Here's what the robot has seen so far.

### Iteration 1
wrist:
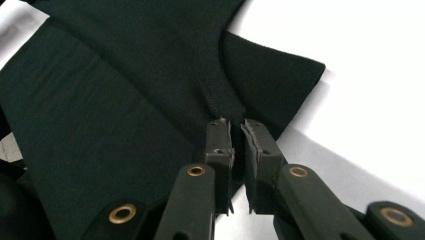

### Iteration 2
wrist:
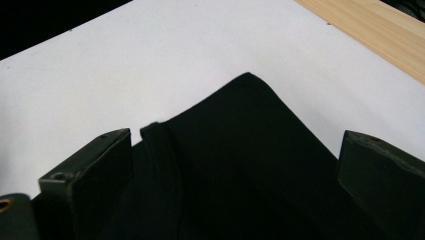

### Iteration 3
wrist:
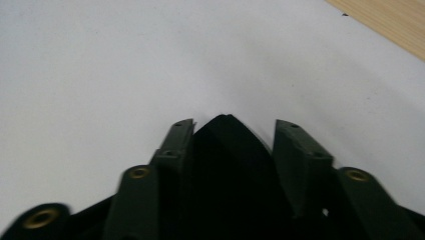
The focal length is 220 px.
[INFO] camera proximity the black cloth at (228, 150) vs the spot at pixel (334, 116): The black cloth at (228, 150).
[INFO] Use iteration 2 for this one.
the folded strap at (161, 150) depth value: 18.1 cm.
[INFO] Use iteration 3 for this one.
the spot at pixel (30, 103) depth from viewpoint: 13.7 cm.
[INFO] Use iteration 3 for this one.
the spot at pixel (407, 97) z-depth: 11.5 cm.
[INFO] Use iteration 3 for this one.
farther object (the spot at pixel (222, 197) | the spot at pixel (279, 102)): The spot at pixel (279, 102).
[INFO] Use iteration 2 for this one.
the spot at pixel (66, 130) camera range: 21.0 cm.
